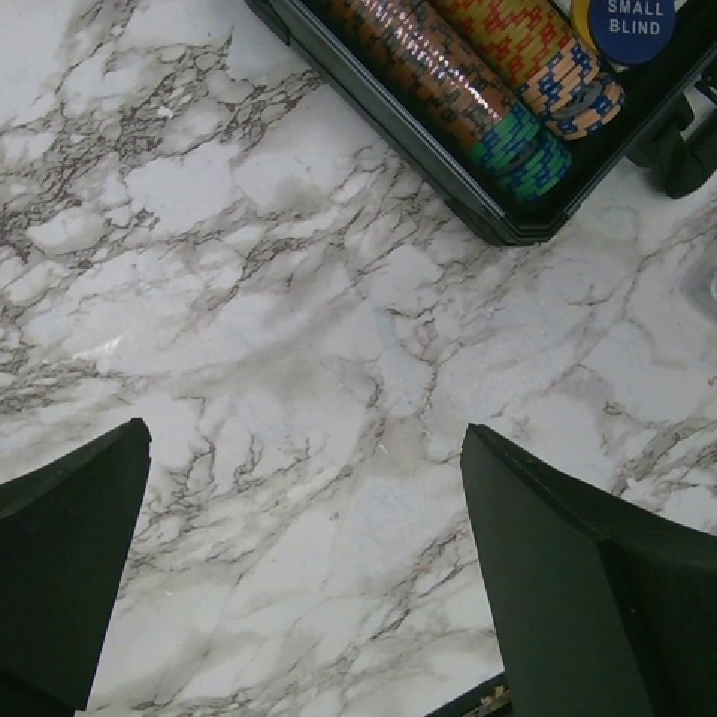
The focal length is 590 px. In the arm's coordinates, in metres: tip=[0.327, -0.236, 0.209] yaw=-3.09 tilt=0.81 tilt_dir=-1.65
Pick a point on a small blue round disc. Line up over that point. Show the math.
Small blue round disc: at (632, 30)
Going straight down, the gripper lands at: (276, 374)
Gap right in the image ≈ 0.188 m
Gap up in the image ≈ 0.183 m
Image right, in the arm's axes = (cos(yaw), sin(yaw)) = (cos(-3.09), sin(-3.09)) = (-0.999, -0.052)
Image up, in the arm's axes = (-sin(yaw), cos(yaw)) = (0.052, -0.999)
Move = gap right × image right + gap up × image up = 0.188 × (-0.999, -0.052) + 0.183 × (0.052, -0.999) = (-0.178, -0.193) m
New position = tip + move = (0.327, -0.236) + (-0.178, -0.193) = (0.149, -0.429) m
Length of the move = √((-0.178)² + (-0.193)²) = 0.263 m
Lined up before moving (within 0.02 m)? 0.263 ≥ 0.02, so no
